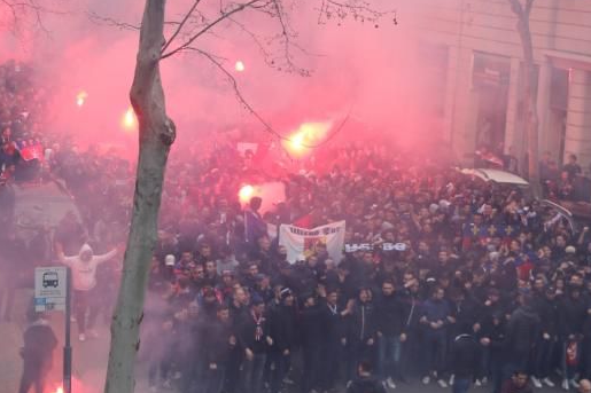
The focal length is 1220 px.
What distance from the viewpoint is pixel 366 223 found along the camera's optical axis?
1863 cm

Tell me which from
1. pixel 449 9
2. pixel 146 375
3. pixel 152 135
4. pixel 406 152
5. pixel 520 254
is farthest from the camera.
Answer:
pixel 449 9

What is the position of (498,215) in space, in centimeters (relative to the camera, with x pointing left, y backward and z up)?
(-342, -2040, -33)

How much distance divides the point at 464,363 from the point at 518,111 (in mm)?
19033

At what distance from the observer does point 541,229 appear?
19.8 m

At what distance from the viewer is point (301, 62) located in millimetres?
36630

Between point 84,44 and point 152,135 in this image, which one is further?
point 84,44

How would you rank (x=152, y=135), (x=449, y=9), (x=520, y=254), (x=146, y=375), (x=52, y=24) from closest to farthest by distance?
(x=152, y=135) < (x=146, y=375) < (x=520, y=254) < (x=449, y=9) < (x=52, y=24)

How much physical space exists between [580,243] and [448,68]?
1703 centimetres

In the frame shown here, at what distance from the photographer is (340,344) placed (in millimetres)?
14713

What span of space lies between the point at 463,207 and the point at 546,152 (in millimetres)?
11530

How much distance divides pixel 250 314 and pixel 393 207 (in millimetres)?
6357

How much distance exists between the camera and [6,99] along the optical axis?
2978cm

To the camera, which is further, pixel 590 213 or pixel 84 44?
pixel 84 44

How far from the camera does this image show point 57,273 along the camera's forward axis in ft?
39.0

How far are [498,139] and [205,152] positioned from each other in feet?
41.8

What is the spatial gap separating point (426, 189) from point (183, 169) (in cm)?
441

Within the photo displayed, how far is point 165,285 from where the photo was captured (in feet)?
51.2

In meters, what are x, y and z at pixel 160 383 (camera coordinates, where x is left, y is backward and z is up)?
(1.59, -14.42, -2.20)

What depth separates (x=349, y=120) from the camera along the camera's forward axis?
31675 mm

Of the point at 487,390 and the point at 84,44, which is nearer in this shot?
the point at 487,390

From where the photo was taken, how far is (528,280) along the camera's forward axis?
1644 centimetres

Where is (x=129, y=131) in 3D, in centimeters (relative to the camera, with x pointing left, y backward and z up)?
(407, -2991, 160)
